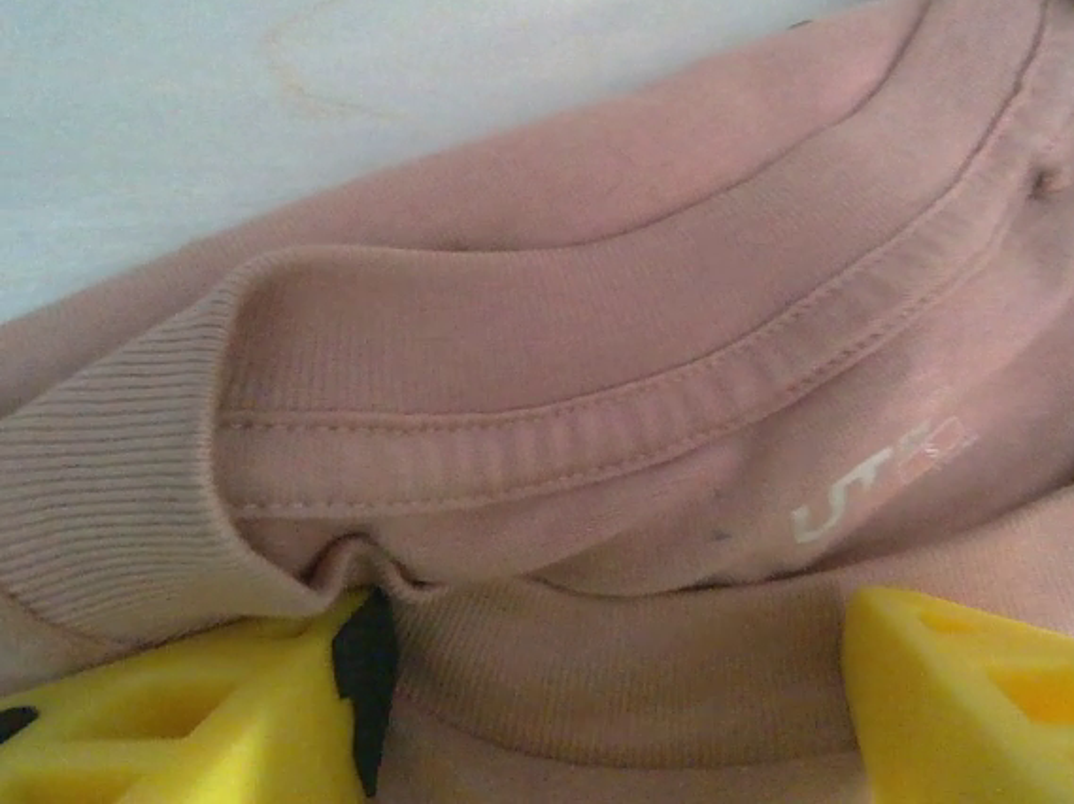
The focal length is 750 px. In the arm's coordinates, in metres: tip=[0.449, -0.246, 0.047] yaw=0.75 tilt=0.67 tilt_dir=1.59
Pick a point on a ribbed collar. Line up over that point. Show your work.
Ribbed collar: pixel (621, 427)
Going straight down, the gripper lands at: (617, 626)
Gap right in the image: about -0.002 m
Gap up in the image: about 0.025 m
Image right, in the arm's axes = (cos(yaw), sin(yaw)) = (cos(0.75), sin(0.75)) = (0.732, 0.682)
Image up, in the arm's axes = (-sin(yaw), cos(yaw)) = (-0.682, 0.732)
Move = gap right * image right + gap up * image up = -0.002 * (0.732, 0.682) + 0.025 * (-0.682, 0.732) = (-0.019, 0.017) m
New position = tip + move = (0.449, -0.246) + (-0.019, 0.017) = (0.430, -0.229) m
Distance to move = sqrt((-0.019)^2 + 0.017^2) = 0.025 m
Lined up already (within 0.02 m)? 0.025 >= 0.02, so no
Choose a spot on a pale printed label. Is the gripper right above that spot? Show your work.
Pale printed label: pixel (878, 484)
Going straight down, the gripper lands at: (617, 626)
Gap right in the image: about 0.035 m
Gap up in the image: about 0.017 m
Image right, in the arm's axes = (cos(yaw), sin(yaw)) = (cos(0.75), sin(0.75)) = (0.732, 0.682)
Image up, in the arm's axes = (-sin(yaw), cos(yaw)) = (-0.682, 0.732)
Move = gap right * image right + gap up * image up = 0.035 * (0.732, 0.682) + 0.017 * (-0.682, 0.732) = (0.014, 0.036) m
New position = tip + move = (0.449, -0.246) + (0.014, 0.036) = (0.463, -0.210) m
Distance to move = sqrt(0.014^2 + 0.036^2) = 0.039 m
Lined up (within 0.02 m)? 0.039 >= 0.02, so no
